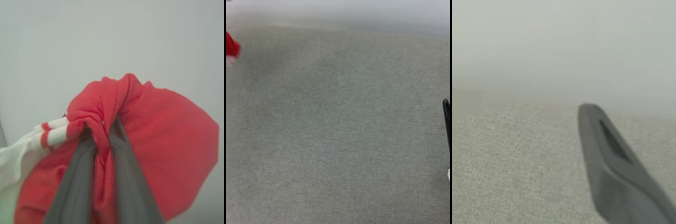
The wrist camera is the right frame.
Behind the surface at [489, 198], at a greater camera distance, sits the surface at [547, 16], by 25 centimetres.
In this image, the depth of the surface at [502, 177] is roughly 30 centimetres.
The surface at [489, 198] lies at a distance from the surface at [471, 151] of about 6 centimetres.
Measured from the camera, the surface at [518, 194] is 28 centimetres away.
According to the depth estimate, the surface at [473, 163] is 31 centimetres from the camera.
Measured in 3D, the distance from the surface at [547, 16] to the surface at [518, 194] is 32 centimetres.
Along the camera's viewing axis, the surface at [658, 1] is 49 centimetres out.
